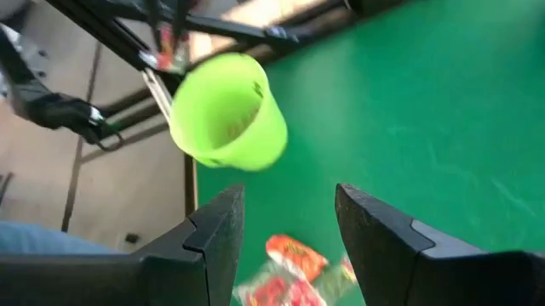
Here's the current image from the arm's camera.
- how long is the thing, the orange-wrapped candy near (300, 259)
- 7.7 centimetres
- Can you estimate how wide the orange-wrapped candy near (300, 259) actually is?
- 3.6 centimetres
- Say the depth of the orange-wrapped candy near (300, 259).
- 33.5 centimetres
